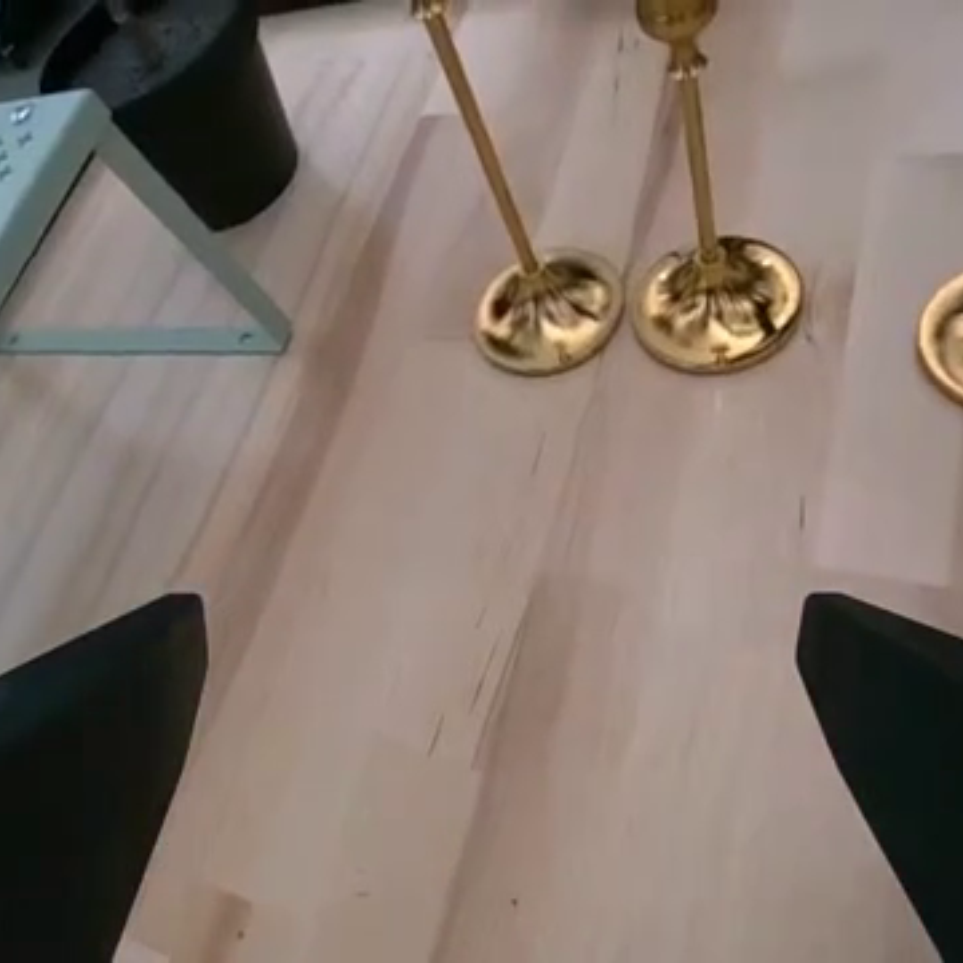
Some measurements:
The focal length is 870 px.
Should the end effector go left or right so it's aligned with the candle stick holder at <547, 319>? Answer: Right
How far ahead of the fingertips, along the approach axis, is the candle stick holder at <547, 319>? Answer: 275 mm
